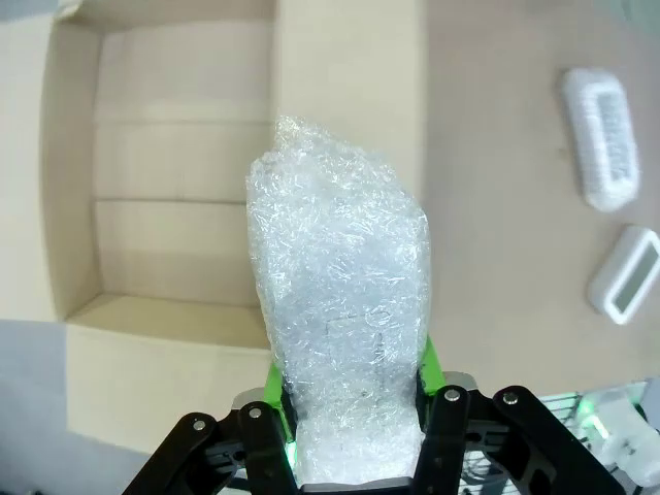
The actual distance between point [245, 380] and point [497, 309] is close to 321 mm.
Comparing how far point [497, 309] and point [302, 164] are from the camera, the nearer is point [302, 164].
Measured from the camera, point [528, 251] is 428 mm away.
